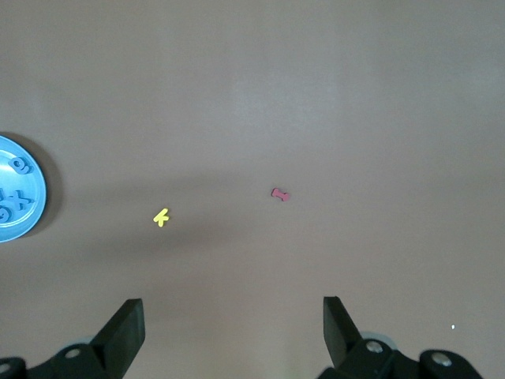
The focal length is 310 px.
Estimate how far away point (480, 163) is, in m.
0.624
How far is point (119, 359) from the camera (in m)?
0.122
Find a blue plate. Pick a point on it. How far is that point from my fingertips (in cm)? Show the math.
Where the fingertips would meet: pixel (234, 302), depth ≈ 16.4 cm
Blue plate: pixel (24, 193), depth ≈ 55.6 cm
Forward = object depth − fingertip depth = 55.6 − 16.4 = 39.2 cm
Right of the fingertips ≈ -41.2 cm
Down from the fingertips ≈ -5.4 cm
Total distance = √(forward² + right² + down²) = √(39.2² + (-41.2)² + (-5.4)²) = 57.1 cm
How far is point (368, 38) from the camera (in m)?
0.564
